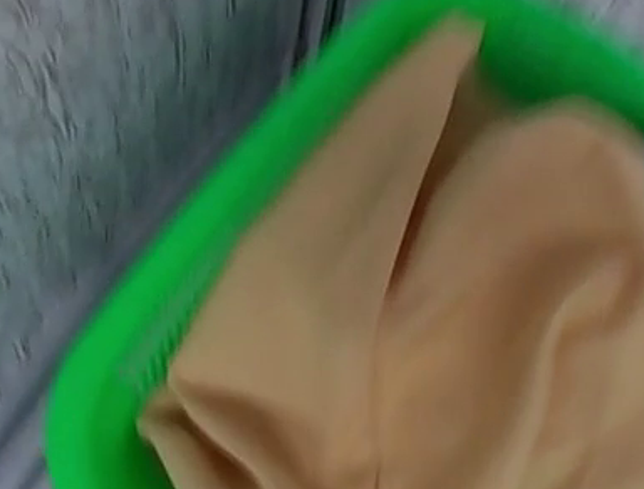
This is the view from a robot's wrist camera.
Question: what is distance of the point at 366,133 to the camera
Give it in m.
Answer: 0.346 m

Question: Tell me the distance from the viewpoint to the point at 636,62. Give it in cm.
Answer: 36.7 cm

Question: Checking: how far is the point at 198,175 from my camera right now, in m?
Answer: 0.460 m

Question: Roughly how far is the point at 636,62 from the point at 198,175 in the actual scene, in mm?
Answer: 283 mm

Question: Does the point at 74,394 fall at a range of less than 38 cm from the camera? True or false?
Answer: true

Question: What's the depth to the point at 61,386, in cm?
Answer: 26.4 cm

